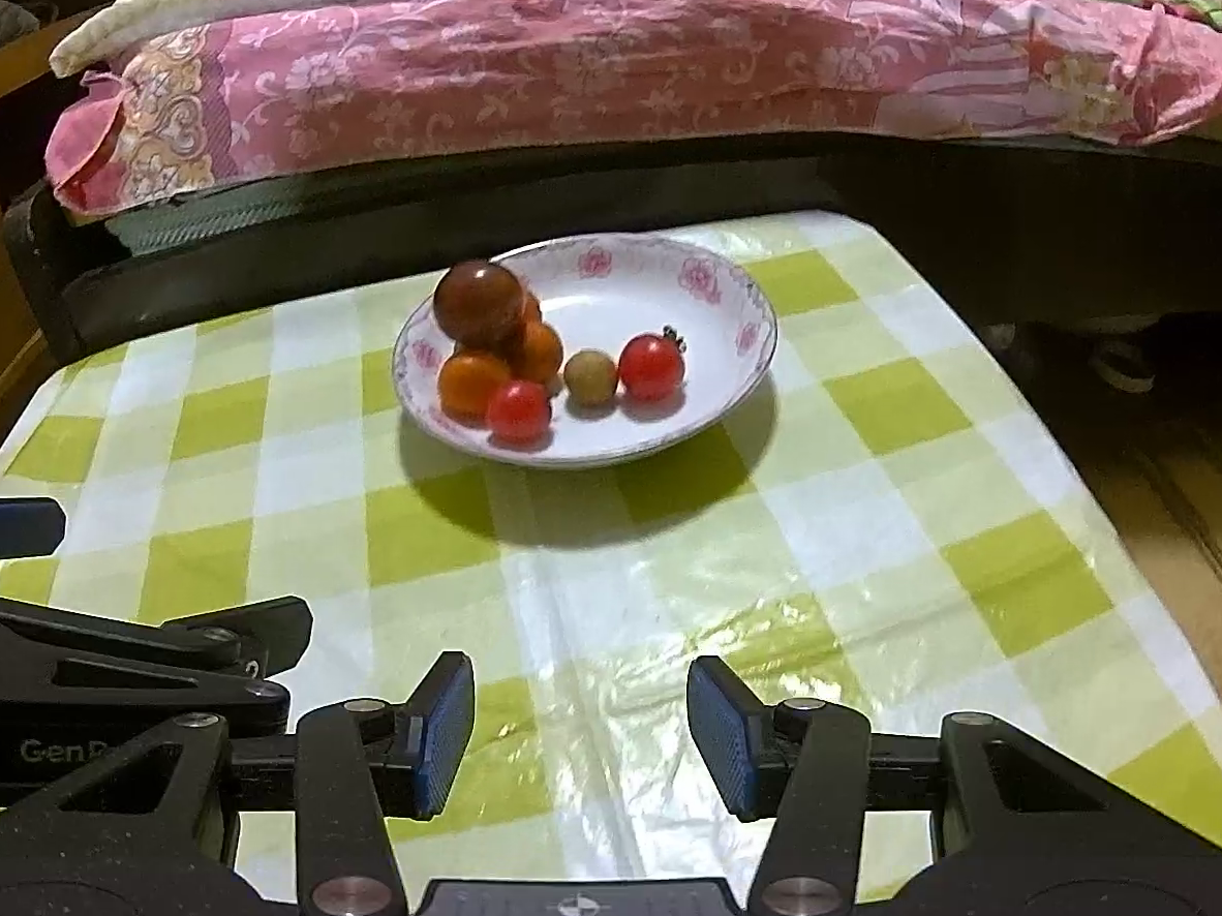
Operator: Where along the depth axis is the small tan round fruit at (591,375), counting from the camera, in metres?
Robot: 0.342 m
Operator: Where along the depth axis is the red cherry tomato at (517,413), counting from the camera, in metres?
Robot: 0.324 m
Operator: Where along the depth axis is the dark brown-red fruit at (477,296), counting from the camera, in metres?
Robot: 0.331 m
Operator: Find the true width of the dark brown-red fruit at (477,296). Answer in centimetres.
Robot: 4.1 cm
